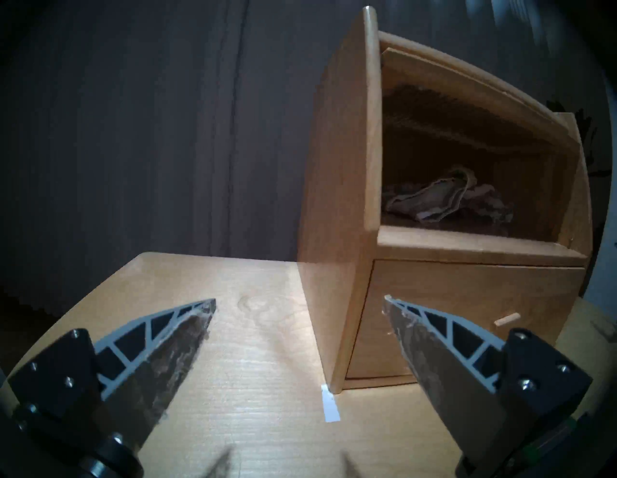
What's the depth to the point at 158,70?

32.1 inches

Is the point at 350,443 further back in the scene than the point at 330,406? Yes or no?

no

Which is more close to camera, the point at 443,249 or the point at 226,154?

the point at 443,249

the point at 207,90 vs the point at 466,289, which is further away

the point at 207,90

